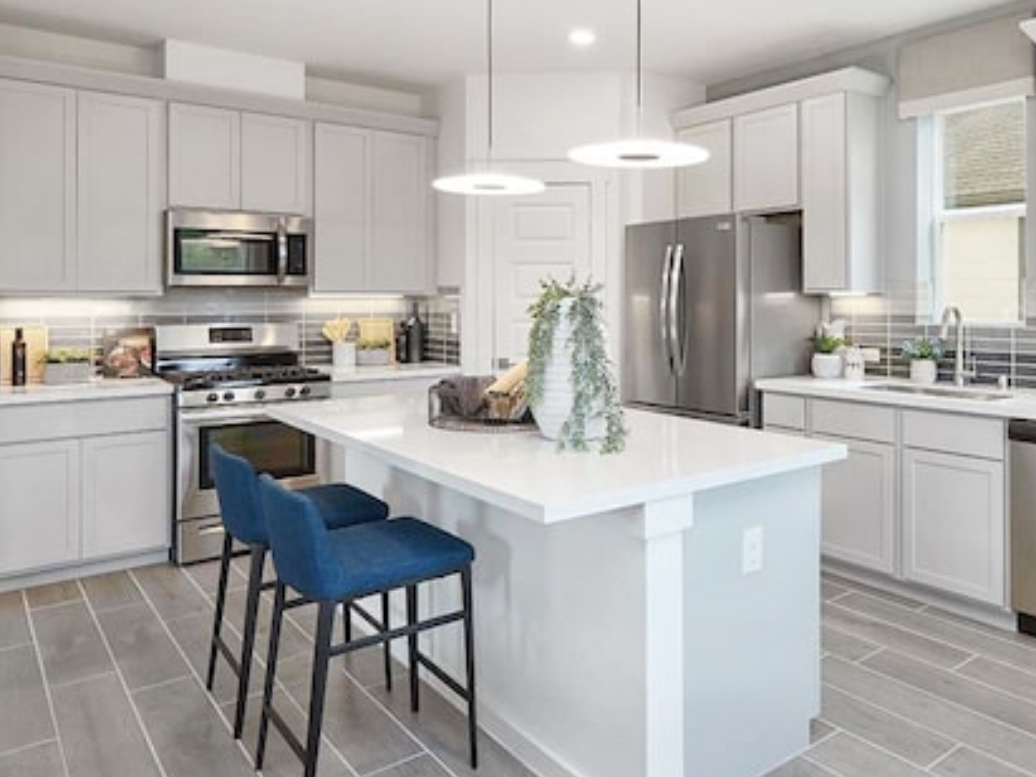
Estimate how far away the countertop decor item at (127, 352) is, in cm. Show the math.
Edge pixels: (100, 352), (155, 352)
Actual size ≈ 30.1 cm
Apparent size = 155 − 100 = 55 px
Focal length ≈ 890 px
Distance from the camera = focal length × actual size / apparent size = 890 × 30.1 / 55 = 487.1 cm
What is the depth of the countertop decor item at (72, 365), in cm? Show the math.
Edge pixels: (43, 369), (96, 369)
Actual size ≈ 27.0 cm
Apparent size = 96 − 43 = 53 px
Distance from the camera = focal length × actual size / apparent size = 890 × 27.0 / 53 = 453.4 cm
